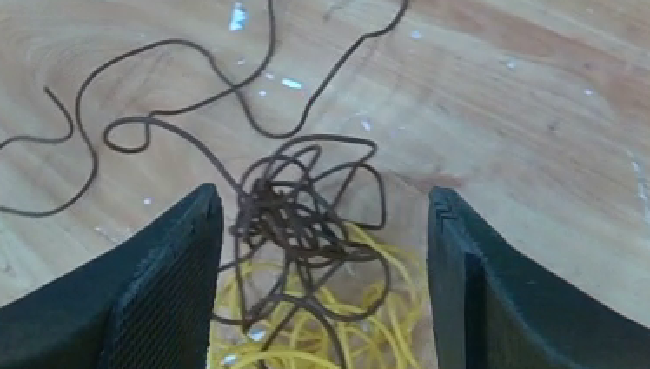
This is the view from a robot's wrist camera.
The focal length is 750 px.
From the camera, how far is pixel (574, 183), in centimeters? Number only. 25.4
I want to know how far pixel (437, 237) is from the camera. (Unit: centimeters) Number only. 13.2
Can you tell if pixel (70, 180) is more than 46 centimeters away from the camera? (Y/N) N
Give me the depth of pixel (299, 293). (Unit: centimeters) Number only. 28.4
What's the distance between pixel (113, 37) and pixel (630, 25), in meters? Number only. 0.223
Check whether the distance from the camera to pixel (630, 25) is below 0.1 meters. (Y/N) N
